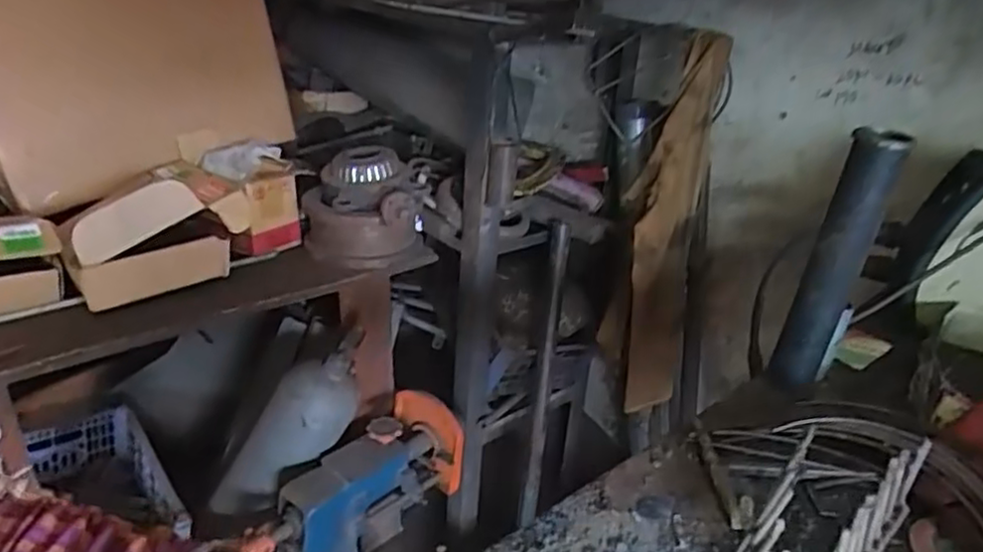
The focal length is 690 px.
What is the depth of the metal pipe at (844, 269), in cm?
71.4
